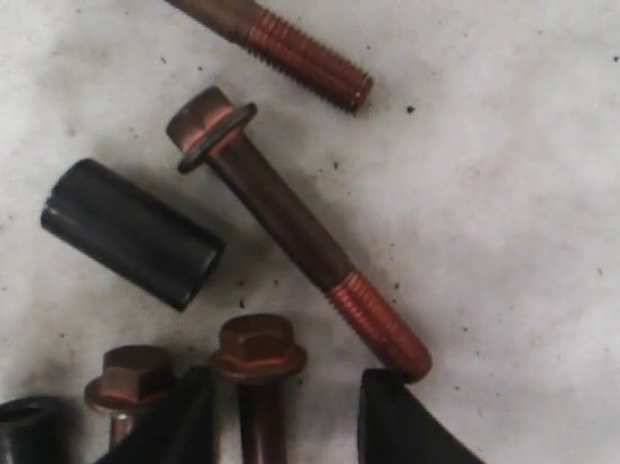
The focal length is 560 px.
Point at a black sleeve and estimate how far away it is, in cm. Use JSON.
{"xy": [131, 233], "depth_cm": 11.1}
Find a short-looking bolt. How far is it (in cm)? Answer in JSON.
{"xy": [131, 380], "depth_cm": 11.3}
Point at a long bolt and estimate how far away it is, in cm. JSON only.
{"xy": [295, 233], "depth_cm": 11.5}
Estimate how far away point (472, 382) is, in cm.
12.6
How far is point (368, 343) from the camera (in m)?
0.119
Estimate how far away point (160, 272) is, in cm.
11.1
